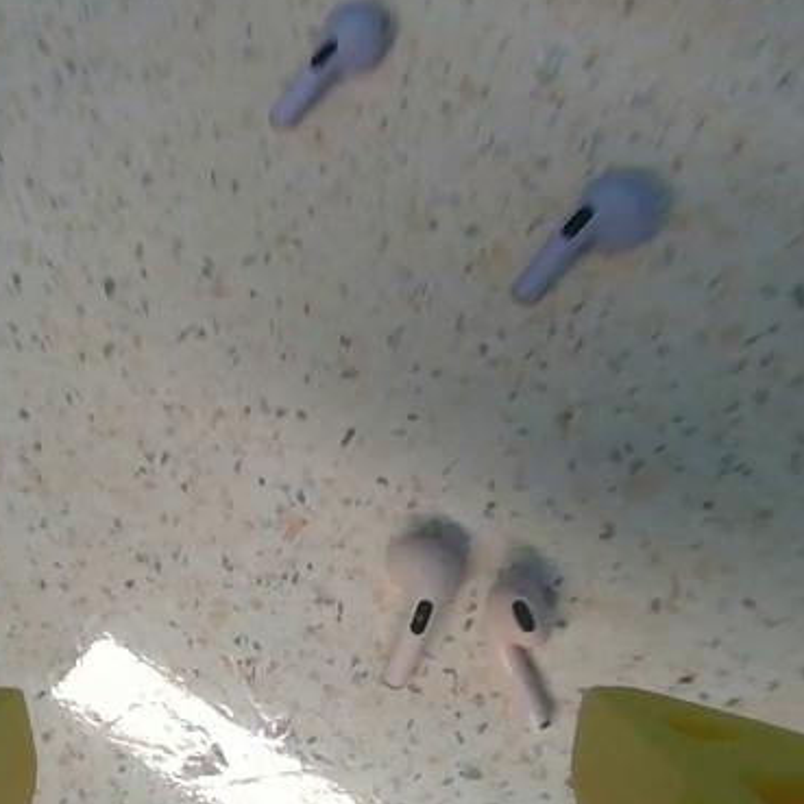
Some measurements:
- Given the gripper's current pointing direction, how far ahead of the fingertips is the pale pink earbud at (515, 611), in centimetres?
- 6.4 centimetres
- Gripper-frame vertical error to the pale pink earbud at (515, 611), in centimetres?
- down: 3.6 centimetres
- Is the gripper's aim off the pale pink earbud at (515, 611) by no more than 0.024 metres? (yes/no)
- no
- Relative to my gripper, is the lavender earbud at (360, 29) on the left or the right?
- right
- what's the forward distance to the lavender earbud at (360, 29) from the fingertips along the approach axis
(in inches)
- 5.7 inches
